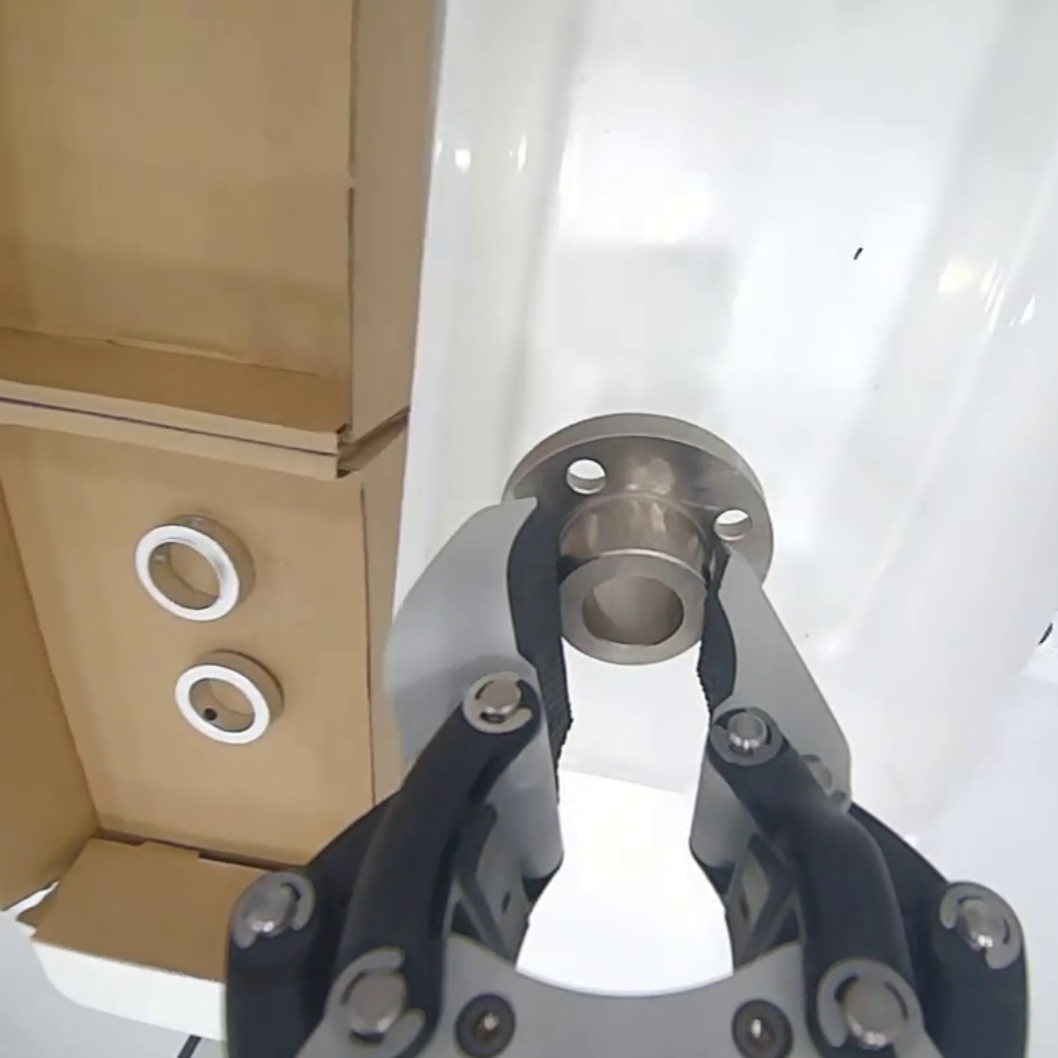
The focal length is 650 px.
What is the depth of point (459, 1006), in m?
0.060
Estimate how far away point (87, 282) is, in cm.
25.6
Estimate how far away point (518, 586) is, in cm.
11.5
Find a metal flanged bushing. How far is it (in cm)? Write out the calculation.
Position in the image: (646, 497)
Edges: (560, 567), (757, 484)
Apparent size = √((757 - 560)² + (567 - 484)²) = 214 px
Physical size ≈ 4.4 cm
Depth = focal length · physical size / apparent size = 650 · 4.4 / 214 = 13.4 cm
